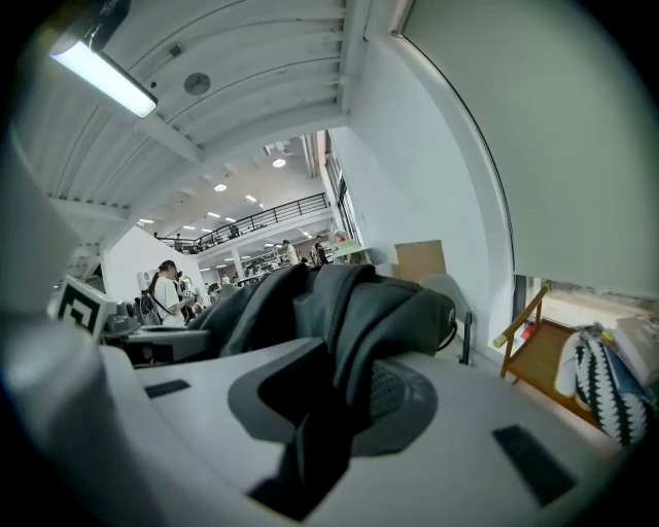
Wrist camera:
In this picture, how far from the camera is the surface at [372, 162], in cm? About 146.4 cm.
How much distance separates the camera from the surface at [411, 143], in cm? That's 80.6 cm.
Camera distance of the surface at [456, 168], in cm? 56.9 cm, roughly.
